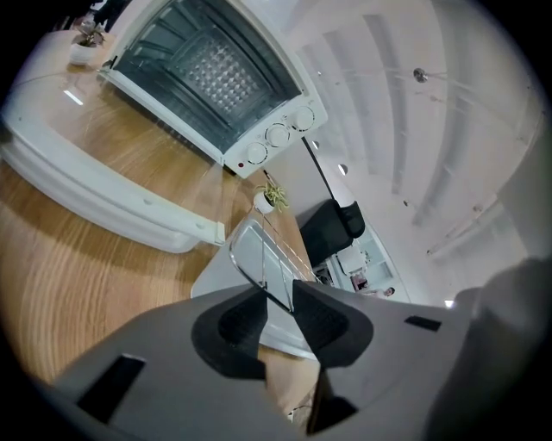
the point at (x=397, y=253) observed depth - 337.3 centimeters
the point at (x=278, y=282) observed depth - 26.7 centimeters
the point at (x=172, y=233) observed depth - 11.9 centimeters
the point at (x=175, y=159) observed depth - 17.9 centimeters
